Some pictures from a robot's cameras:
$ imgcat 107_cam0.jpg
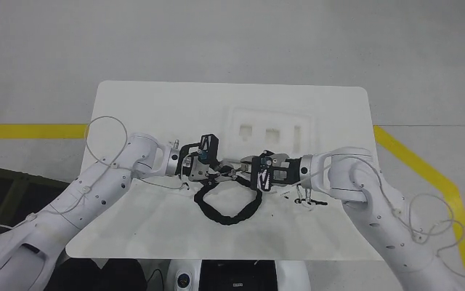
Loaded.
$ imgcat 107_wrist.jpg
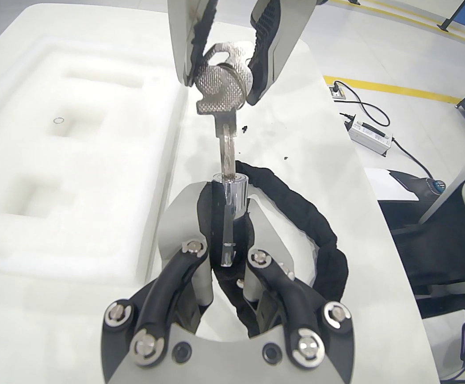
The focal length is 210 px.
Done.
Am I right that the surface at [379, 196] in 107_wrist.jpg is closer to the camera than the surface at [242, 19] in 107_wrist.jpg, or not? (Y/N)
Y

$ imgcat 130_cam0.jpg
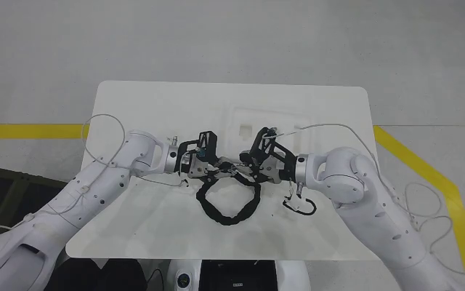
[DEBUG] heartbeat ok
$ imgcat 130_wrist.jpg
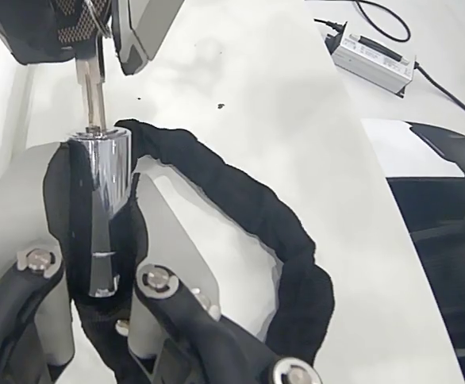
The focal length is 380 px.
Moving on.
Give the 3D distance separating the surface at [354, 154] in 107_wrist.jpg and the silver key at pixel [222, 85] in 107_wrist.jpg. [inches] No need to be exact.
Looks like 12 inches.

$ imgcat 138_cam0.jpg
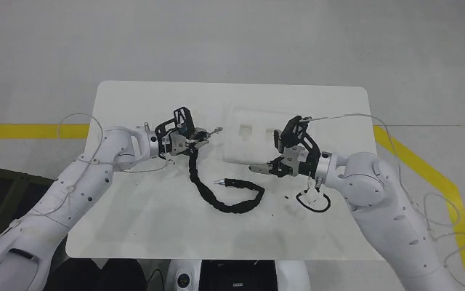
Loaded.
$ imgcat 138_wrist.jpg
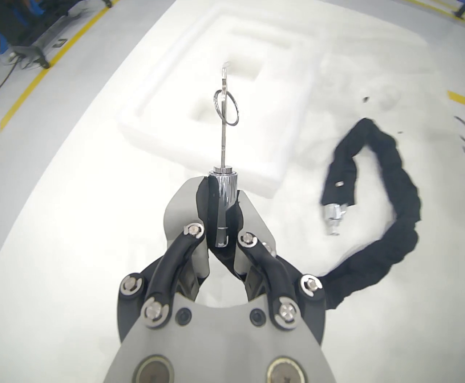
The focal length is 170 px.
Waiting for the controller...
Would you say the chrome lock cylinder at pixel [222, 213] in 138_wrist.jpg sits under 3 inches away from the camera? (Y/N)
N

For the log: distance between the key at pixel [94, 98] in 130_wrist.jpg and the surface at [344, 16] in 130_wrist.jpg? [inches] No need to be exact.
I get 64 inches.

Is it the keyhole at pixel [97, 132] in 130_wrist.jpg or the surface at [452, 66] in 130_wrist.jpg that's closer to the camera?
The keyhole at pixel [97, 132] in 130_wrist.jpg is in front.

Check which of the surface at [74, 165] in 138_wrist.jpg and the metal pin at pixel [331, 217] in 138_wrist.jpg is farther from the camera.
The surface at [74, 165] in 138_wrist.jpg is the farther one.

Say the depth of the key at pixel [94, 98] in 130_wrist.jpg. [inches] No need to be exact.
The depth is 4 inches.

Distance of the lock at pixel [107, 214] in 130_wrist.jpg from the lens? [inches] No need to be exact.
4 inches.

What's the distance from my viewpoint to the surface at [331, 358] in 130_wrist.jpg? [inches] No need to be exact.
10 inches.

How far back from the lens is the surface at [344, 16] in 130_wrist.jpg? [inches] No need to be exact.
Somewhere near 61 inches.

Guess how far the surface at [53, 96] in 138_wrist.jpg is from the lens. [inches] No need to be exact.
Close to 45 inches.

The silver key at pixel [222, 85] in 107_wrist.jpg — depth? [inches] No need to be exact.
It's 4 inches away.

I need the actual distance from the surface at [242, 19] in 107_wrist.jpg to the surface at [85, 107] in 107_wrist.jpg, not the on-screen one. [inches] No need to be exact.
My estimate is 83 inches.

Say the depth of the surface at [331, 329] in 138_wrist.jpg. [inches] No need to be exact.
I'd say 6 inches.

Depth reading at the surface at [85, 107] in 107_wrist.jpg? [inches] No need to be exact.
I'd say 9 inches.

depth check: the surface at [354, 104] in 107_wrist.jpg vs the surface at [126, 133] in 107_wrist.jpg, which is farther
The farther one is the surface at [354, 104] in 107_wrist.jpg.

